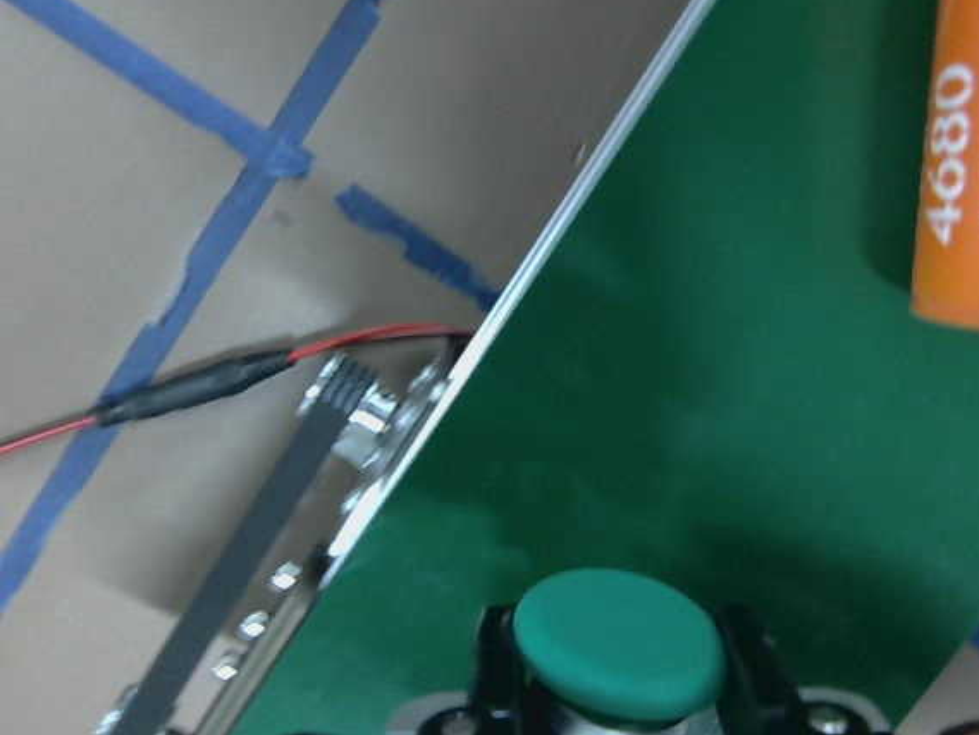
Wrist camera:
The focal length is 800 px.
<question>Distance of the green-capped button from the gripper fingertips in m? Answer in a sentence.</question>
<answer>The green-capped button lies roughly 0.025m from the fingertips.</answer>
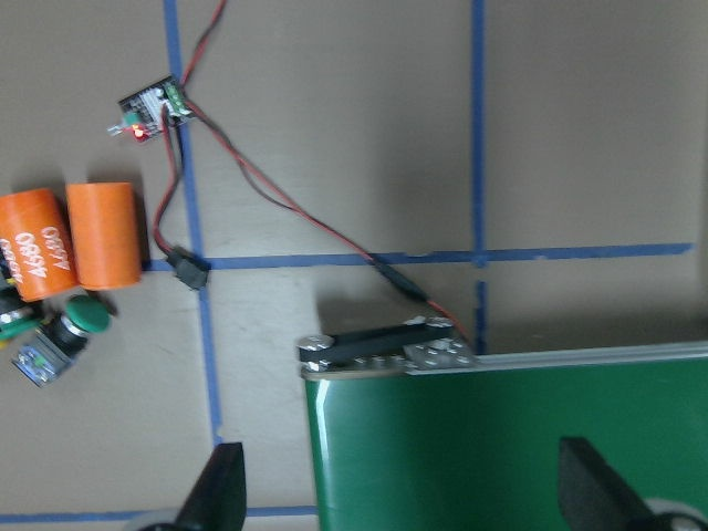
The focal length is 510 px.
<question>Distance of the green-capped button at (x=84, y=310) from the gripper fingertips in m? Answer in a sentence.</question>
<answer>The green-capped button at (x=84, y=310) lies roughly 0.354m from the fingertips.</answer>
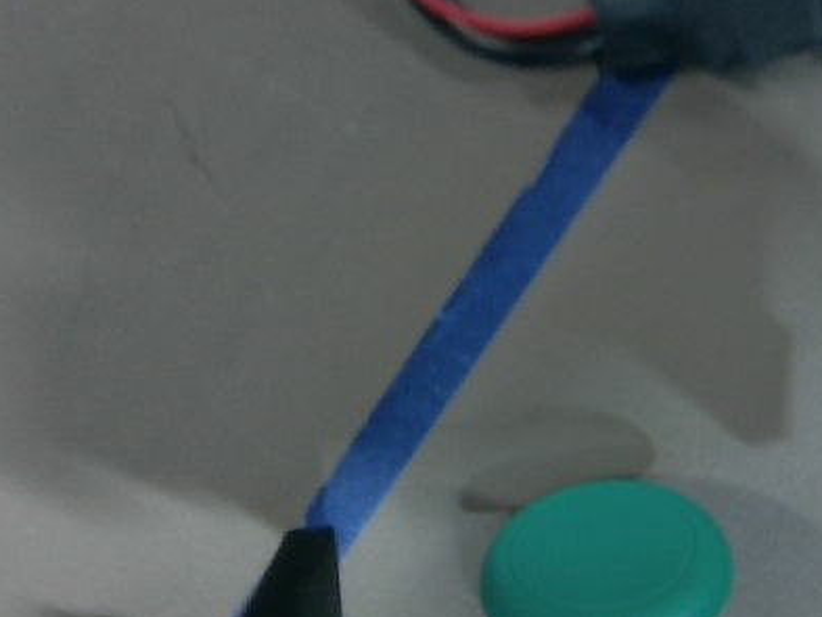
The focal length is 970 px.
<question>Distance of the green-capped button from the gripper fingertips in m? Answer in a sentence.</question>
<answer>The green-capped button lies roughly 0.013m from the fingertips.</answer>
